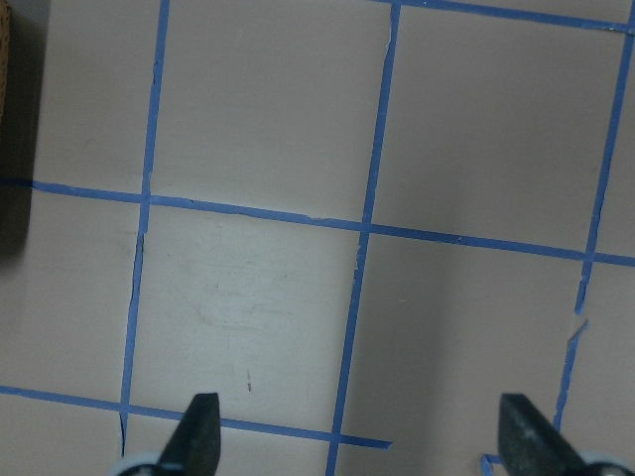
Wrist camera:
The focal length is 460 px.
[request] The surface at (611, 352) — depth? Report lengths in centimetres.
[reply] The depth is 49.8 cm.
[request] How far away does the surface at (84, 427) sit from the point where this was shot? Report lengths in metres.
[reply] Around 0.519 m.
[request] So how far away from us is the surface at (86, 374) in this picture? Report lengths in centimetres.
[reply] Depth: 51.3 cm.
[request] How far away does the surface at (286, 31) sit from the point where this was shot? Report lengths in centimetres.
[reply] Around 47.5 cm.
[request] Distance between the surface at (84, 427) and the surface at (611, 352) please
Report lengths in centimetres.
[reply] ~59.2 cm
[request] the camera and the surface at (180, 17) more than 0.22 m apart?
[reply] yes
